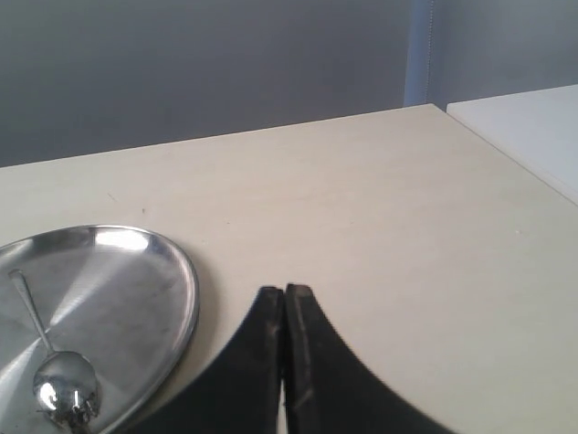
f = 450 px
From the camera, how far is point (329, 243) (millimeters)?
Looks like 429 mm.
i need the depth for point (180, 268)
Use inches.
About 15.6 in.
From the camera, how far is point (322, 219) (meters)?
0.461 m from the camera.
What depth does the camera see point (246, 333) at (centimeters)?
That's 9.1 cm.
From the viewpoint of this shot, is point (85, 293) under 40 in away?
Yes
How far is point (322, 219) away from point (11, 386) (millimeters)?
Close to 293 mm.
